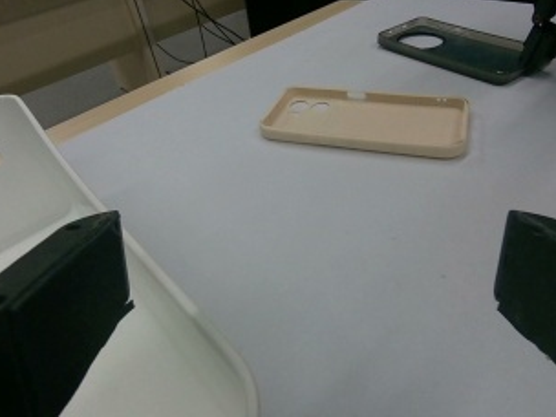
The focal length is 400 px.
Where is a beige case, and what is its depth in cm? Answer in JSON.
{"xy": [381, 121], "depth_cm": 34.7}
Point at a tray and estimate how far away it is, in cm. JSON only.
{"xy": [167, 370], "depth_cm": 20.0}
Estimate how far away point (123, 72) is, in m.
2.00
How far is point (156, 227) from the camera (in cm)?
28.1
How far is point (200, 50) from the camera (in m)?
2.00
